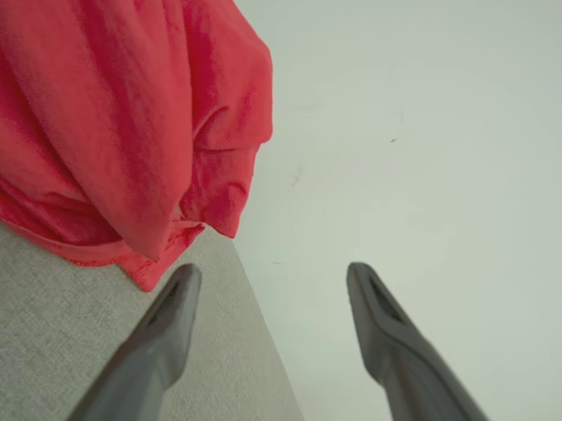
Please tell me the depth of the spot at (339,96) as seen from the camera. Roughly is fine.

537mm

Tell me which of the garment at (99,96) and the spot at (278,19) is more distant from the lens.

the spot at (278,19)

Could you figure out which of the spot at (393,346) and the spot at (178,14) is farther away?

the spot at (178,14)

what is distance of the spot at (492,378) to the camera
Roughly is fine.

784mm

camera to the spot at (39,400) distance pls
Roughly is fine.

134mm

Please report the distance between the lens and the spot at (307,146). Roughly is fine.

576mm

